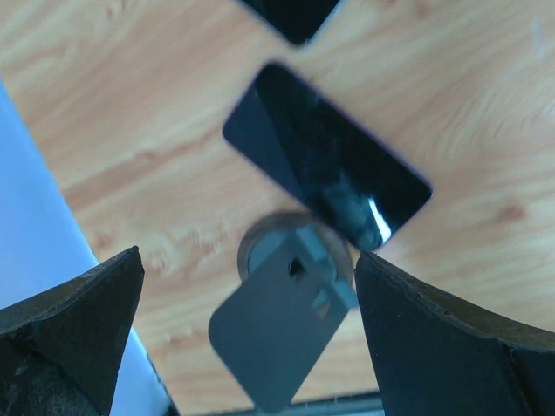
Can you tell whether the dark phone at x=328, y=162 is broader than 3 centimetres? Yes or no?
yes

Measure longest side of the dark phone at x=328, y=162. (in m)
0.145 metres

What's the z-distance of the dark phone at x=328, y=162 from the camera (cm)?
26.8 centimetres

